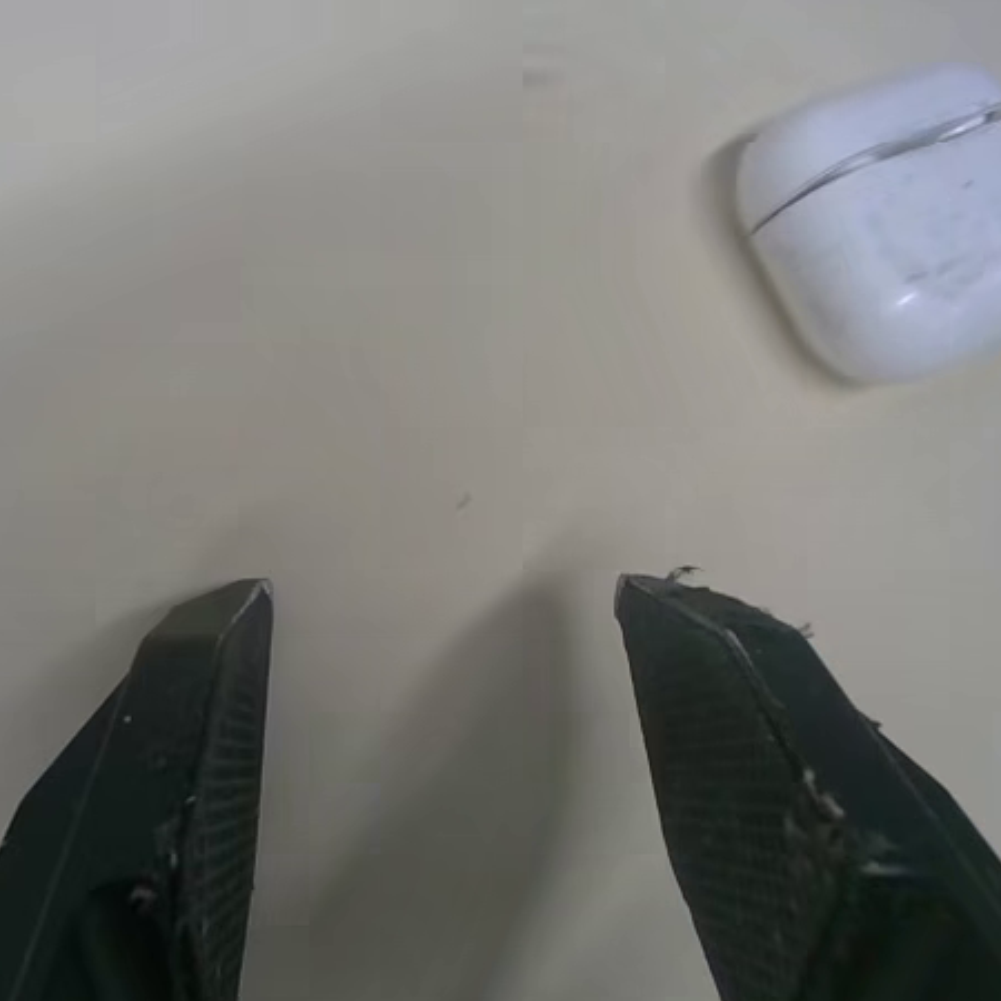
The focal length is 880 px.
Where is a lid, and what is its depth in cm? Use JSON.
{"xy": [917, 110], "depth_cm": 12.5}
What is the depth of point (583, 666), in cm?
11.0
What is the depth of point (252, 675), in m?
0.09
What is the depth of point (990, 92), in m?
0.13
